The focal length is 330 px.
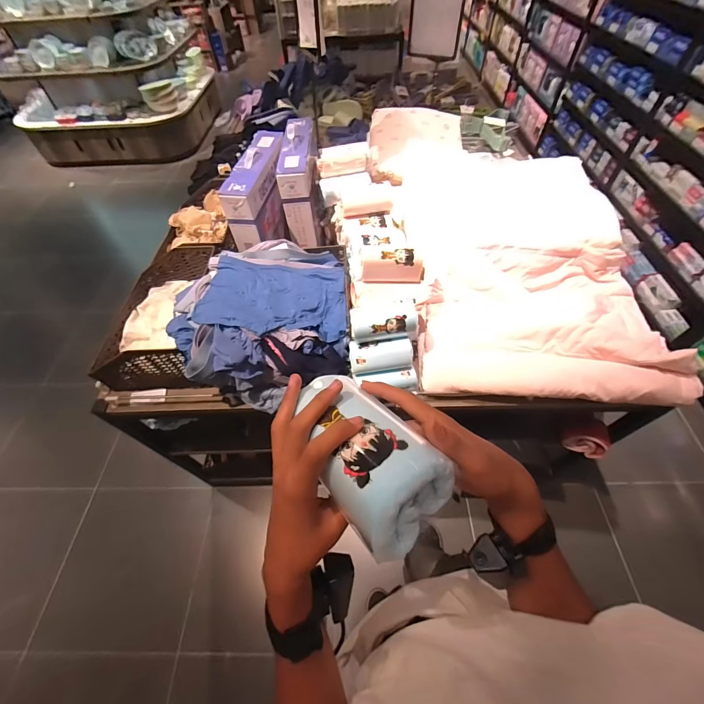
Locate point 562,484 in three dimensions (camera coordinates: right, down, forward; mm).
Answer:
(992, 625, 1550)

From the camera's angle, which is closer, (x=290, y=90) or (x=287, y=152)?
(x=287, y=152)

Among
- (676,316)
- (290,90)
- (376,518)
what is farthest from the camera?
(290,90)

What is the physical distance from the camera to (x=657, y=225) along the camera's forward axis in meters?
1.916

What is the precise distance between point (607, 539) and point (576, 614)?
152.3 cm

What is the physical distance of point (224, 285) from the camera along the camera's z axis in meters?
0.863

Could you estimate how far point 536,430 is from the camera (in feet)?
3.813

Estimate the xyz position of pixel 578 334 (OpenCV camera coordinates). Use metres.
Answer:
(0.571, -0.044, 0.829)

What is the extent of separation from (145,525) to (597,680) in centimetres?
188.4

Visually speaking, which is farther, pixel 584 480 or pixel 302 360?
pixel 584 480

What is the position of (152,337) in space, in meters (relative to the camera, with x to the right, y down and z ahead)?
(-0.616, -0.044, 1.015)

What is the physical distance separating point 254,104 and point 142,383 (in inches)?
73.66

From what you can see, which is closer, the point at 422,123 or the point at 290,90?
the point at 422,123

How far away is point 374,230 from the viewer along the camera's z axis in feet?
3.237

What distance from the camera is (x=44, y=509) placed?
156.1cm

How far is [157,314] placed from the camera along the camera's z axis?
105.9 cm

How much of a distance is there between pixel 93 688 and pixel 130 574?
0.370 metres

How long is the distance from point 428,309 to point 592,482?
1228 millimetres

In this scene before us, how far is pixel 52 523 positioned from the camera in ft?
5.018

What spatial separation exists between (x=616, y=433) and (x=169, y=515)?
1.908 m

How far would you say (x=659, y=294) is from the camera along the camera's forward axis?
1848mm

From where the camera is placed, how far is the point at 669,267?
1831 millimetres

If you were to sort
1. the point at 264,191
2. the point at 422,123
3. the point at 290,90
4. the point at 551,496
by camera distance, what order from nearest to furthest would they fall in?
the point at 264,191, the point at 422,123, the point at 551,496, the point at 290,90
